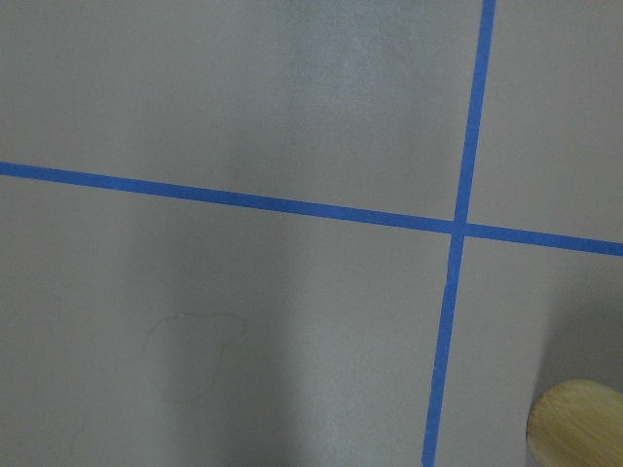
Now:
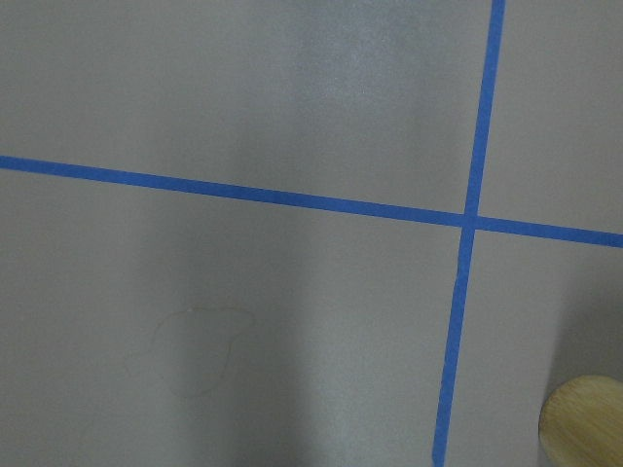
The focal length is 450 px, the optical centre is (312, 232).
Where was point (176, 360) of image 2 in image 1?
[168, 366]
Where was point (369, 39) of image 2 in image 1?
[361, 48]
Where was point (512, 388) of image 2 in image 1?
[500, 392]
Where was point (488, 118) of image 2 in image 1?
[477, 126]
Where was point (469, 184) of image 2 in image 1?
[459, 191]
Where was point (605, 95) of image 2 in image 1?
[591, 105]
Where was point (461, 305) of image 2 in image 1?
[451, 311]
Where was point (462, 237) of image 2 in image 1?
[452, 244]
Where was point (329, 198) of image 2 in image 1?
[321, 205]
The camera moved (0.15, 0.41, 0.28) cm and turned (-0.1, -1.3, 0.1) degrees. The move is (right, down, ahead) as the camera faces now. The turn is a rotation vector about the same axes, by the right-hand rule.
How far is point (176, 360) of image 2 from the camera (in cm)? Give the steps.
Match in image 1: (168, 366)
Lens distortion: small
With the camera's turn undone = (168, 366) rotated by (0.1, 1.3, -0.1) degrees = (179, 364)
Parallax in y = 364 - 360 = 4 px, too small to triangulate
Estimated depth ≈ 34.7 cm
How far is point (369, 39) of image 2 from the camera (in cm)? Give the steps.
Match in image 1: (361, 48)
Lens distortion: small
With the camera's turn undone = (361, 48) rotated by (0.1, 1.3, -0.1) degrees = (371, 46)
Parallax in y = 46 - 39 = 7 px, too small to triangulate
Estimated depth ≈ 34.1 cm
